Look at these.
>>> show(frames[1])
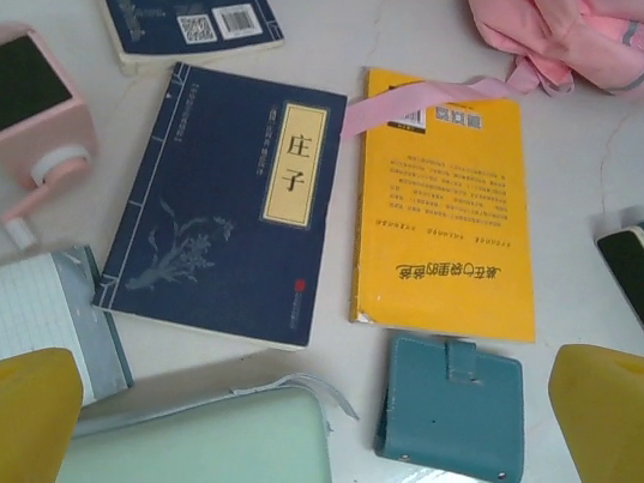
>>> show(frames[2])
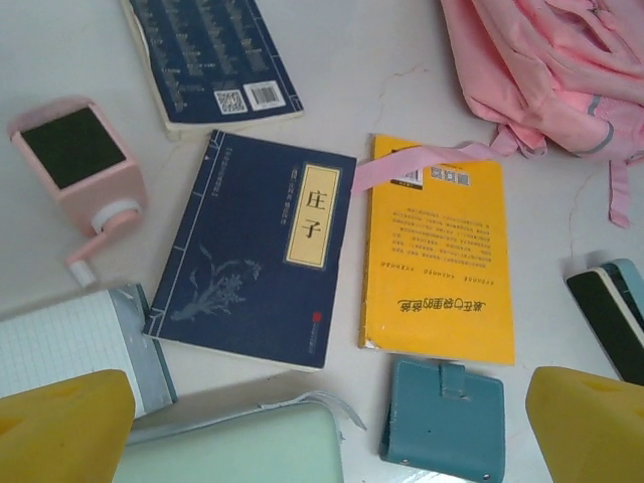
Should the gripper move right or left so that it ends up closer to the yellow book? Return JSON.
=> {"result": "right"}
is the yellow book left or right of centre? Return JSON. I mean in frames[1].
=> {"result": "right"}
